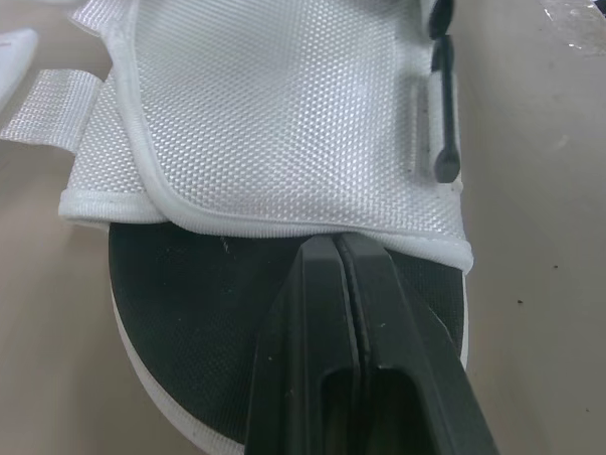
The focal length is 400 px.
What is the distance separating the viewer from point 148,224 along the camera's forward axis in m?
0.105

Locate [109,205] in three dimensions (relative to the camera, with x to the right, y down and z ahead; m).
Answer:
(-0.052, -0.006, 0.104)

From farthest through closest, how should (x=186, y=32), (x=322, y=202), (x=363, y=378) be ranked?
(x=186, y=32) → (x=322, y=202) → (x=363, y=378)

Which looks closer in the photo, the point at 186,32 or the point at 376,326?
the point at 376,326

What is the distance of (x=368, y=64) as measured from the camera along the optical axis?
0.106 meters

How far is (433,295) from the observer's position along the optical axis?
93mm

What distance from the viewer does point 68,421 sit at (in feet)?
0.375

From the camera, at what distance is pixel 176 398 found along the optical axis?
3.47 inches

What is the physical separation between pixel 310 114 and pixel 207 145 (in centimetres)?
2.8

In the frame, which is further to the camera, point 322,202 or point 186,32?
point 186,32

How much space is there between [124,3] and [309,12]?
62 mm

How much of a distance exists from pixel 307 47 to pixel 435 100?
0.122ft

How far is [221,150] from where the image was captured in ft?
0.331

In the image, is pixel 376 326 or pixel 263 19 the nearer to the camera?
pixel 376 326

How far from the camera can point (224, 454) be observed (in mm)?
85

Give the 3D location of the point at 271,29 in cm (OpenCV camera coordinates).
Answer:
(-0.9, -5.5, 11.1)

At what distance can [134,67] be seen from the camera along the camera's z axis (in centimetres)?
11.6

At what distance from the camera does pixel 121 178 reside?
10.6cm

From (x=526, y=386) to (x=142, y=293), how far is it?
108 millimetres

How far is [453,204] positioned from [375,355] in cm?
5.5

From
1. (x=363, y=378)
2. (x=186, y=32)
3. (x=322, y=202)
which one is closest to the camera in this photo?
(x=363, y=378)

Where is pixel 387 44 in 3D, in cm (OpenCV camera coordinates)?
(2.3, -5.0, 10.8)

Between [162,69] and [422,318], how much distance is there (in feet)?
0.324
